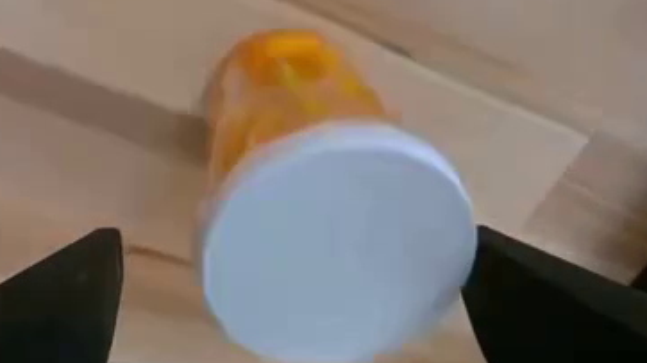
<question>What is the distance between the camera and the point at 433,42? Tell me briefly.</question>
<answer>Roughly 0.149 m from the viewpoint.</answer>
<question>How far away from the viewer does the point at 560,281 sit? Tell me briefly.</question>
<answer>The point at 560,281 sits about 0.085 m away.</answer>
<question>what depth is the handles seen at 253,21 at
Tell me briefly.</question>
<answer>I'd need a view that shows the handles, and this one doesn't.</answer>
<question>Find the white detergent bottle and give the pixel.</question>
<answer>I'd need a view that shows the white detergent bottle, and this one doesn't.</answer>
